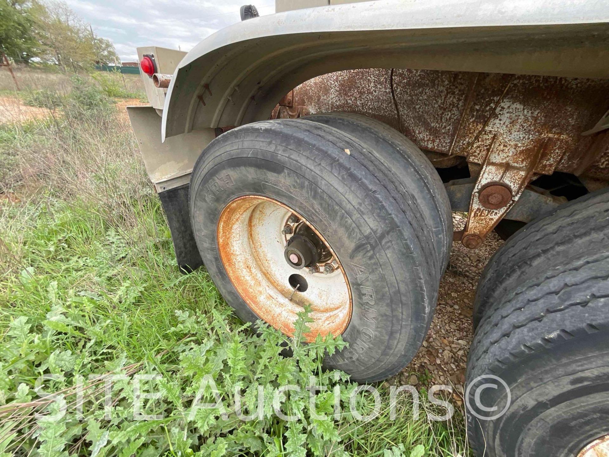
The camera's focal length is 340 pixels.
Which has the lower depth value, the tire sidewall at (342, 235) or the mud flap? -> the tire sidewall
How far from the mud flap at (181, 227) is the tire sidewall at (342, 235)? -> about 3.4 ft
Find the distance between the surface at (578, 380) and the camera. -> about 3.2 ft
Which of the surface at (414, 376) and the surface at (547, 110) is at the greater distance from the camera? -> the surface at (414, 376)
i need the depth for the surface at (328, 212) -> about 3.9 ft
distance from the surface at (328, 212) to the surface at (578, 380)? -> about 2.9 ft
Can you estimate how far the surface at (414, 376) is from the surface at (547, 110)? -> about 4.1 ft
